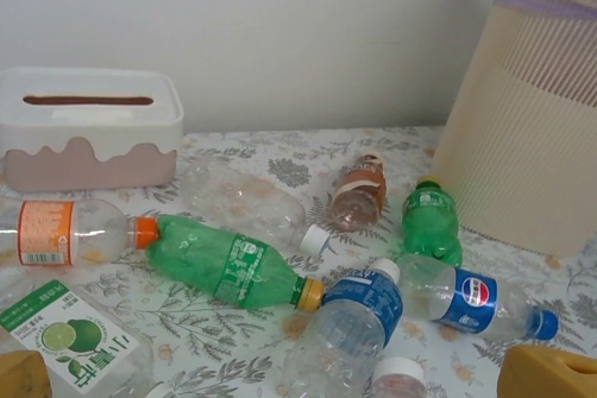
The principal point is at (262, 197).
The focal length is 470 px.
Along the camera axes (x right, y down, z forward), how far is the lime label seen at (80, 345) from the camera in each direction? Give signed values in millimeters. (-131, 105, 332)
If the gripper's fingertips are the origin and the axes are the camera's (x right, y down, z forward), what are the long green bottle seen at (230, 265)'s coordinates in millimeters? (-31, 24, 309)
